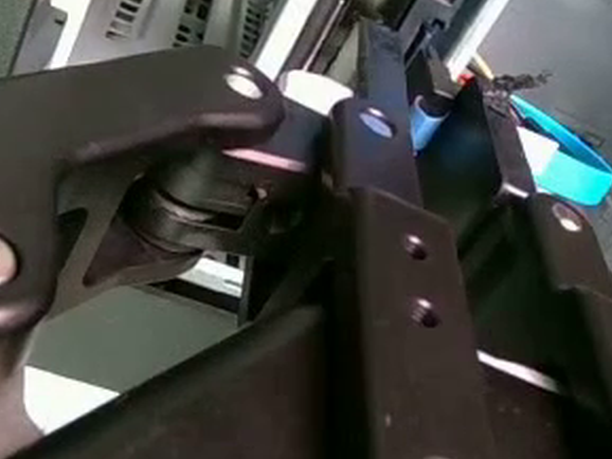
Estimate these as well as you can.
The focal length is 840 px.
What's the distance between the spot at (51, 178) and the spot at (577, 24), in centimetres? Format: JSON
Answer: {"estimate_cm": 29.4}
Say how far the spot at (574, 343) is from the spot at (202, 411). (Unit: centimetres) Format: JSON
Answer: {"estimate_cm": 4.6}
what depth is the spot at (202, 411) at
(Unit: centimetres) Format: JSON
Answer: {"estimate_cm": 7.1}
